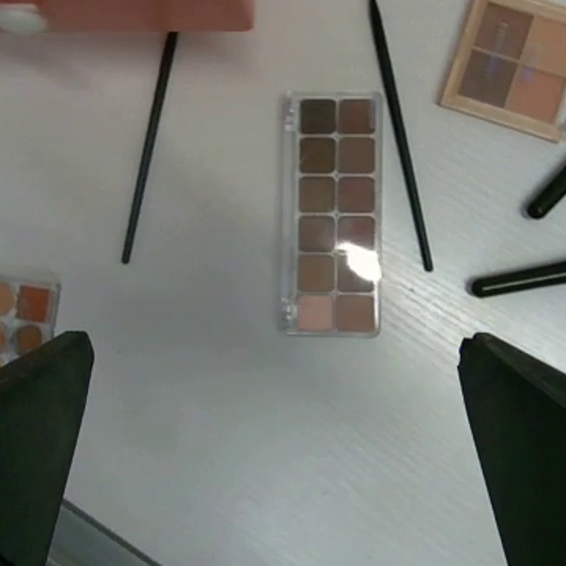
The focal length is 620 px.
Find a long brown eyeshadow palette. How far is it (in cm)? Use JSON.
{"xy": [331, 273], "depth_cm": 33.1}
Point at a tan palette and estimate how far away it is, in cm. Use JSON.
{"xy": [524, 48], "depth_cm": 32.7}
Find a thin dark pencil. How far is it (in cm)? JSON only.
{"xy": [139, 199], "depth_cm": 33.9}
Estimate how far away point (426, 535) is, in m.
0.33
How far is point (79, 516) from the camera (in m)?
0.34
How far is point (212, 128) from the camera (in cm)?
33.9
